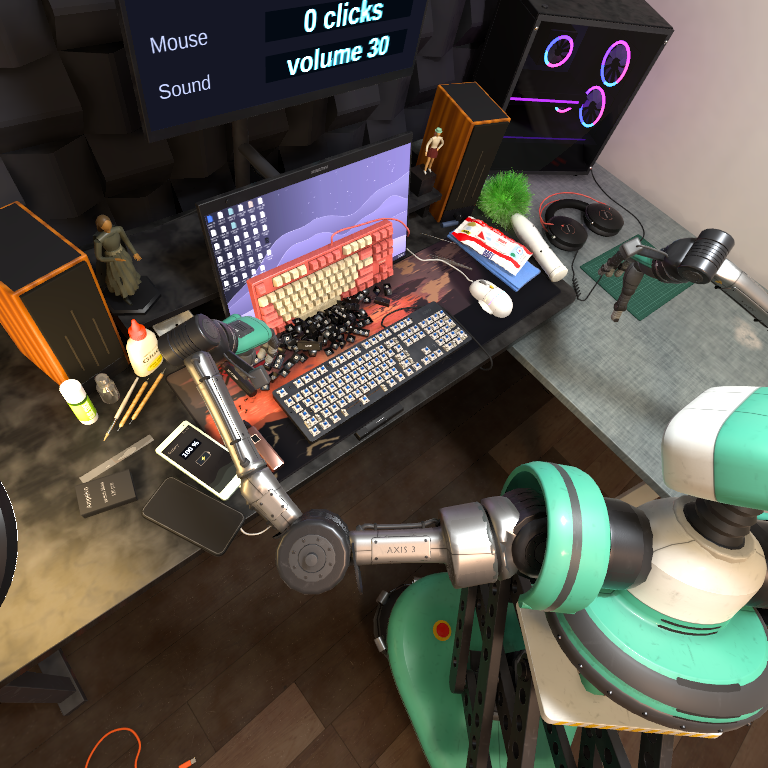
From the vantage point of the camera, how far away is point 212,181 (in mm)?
1238

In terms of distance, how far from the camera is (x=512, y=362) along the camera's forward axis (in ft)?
6.973

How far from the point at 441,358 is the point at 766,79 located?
1184 millimetres

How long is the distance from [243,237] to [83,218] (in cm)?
45.7

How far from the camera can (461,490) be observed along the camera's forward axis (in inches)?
69.65

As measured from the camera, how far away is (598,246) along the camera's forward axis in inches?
57.85

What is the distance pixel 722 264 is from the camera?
752 millimetres

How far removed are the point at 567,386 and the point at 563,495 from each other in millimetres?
597

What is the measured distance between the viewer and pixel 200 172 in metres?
1.183

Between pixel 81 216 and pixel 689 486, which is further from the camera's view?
pixel 81 216

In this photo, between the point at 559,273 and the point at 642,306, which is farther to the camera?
the point at 642,306

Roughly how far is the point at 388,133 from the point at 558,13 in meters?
0.531

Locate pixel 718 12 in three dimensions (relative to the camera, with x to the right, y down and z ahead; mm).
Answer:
(885, -983, 1337)

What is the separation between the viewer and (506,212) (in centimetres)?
136.2

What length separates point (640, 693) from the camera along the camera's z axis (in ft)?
2.057

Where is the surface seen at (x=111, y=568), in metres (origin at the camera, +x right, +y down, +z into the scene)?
(-0.413, 0.280, 0.766)

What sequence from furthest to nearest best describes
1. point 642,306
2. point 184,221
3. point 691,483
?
point 642,306 → point 184,221 → point 691,483

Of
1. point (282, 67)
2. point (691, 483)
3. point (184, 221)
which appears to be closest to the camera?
point (691, 483)

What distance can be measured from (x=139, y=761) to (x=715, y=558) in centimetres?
136.2

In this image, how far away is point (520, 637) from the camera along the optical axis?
1296 mm

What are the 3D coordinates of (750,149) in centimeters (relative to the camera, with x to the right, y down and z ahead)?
(103.4, -66.1, 142.6)

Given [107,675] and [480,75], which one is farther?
[480,75]

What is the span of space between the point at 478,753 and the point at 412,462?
93.4 cm
